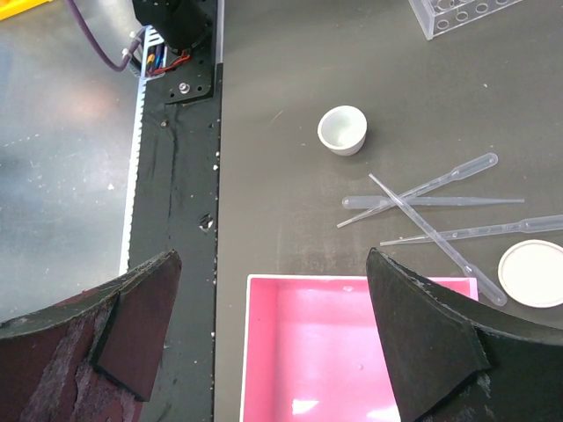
### Is the gripper going to be short of the small cup-like white dish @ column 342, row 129 even after moving 280 mm in the direction it points?
A: No
B: Yes
A

### Give the straight-line distance between the pink tray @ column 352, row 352 and the tool tip.
A: 200 mm
B: 761 mm
C: 390 mm
A

### Exercise: find the lateral displacement from the fingertips to the small cup-like white dish.
A: right: 66 mm
B: left: 66 mm
A

